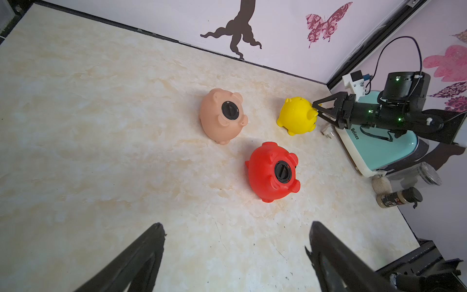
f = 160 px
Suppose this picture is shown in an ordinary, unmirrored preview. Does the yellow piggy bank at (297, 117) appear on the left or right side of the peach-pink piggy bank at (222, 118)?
right
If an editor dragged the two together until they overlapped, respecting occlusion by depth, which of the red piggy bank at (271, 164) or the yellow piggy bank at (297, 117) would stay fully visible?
the red piggy bank
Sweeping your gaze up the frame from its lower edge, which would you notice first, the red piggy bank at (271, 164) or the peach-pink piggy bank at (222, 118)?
the red piggy bank
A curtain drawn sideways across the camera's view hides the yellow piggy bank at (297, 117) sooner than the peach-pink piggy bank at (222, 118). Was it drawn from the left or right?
right
